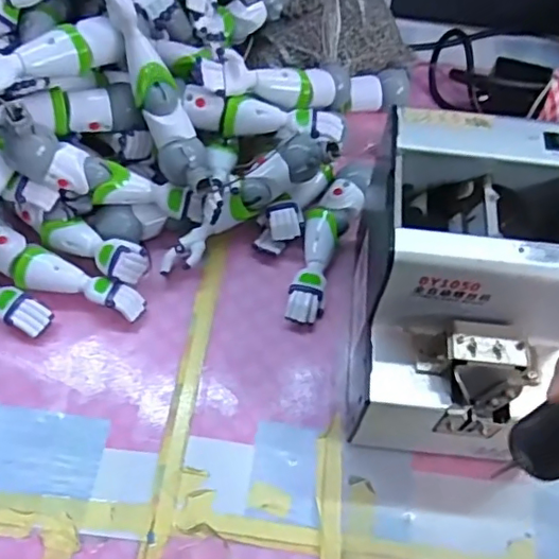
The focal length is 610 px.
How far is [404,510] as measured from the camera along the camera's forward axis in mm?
394

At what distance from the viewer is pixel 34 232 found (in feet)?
1.56

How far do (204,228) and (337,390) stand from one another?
160 mm

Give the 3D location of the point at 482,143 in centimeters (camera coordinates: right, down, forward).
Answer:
(12.3, -8.1, 38.1)

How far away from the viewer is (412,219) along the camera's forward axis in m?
0.43

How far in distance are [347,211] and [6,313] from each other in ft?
0.88

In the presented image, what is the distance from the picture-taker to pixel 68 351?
0.44m

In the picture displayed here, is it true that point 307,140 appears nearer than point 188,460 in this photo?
No

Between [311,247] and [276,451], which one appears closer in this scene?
[276,451]

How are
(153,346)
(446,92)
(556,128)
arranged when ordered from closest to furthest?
(556,128) < (153,346) < (446,92)

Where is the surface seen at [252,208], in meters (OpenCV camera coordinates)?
(-0.021, -0.053, 0.477)

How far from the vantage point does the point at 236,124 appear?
1.604 ft

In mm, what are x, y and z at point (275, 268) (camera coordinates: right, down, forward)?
(-3, -7, 495)

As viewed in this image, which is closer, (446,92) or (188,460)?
(188,460)

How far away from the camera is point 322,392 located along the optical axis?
1.433 feet

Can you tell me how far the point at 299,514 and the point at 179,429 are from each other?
100 mm

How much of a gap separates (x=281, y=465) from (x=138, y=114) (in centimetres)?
27.8

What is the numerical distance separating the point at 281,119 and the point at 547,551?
0.37 meters

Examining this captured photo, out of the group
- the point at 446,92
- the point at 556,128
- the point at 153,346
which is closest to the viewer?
the point at 556,128

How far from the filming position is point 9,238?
455mm

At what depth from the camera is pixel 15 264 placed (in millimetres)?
444

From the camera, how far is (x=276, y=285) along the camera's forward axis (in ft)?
1.58

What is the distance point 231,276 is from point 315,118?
0.14 metres
